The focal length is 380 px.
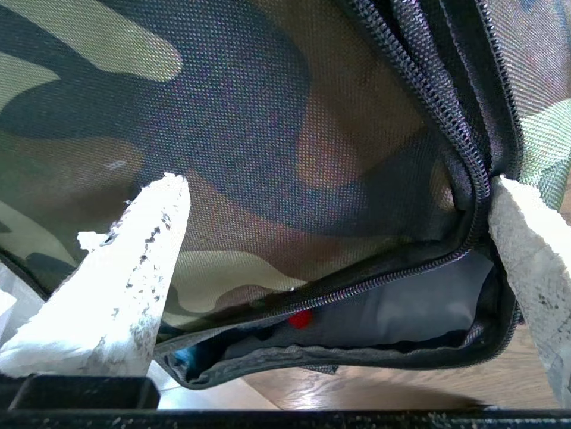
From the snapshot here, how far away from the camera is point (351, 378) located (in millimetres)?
521

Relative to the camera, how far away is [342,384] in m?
0.541

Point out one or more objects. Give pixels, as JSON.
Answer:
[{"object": "camouflage lid", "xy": [219, 120]}]

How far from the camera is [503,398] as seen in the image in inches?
16.16

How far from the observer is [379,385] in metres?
0.504
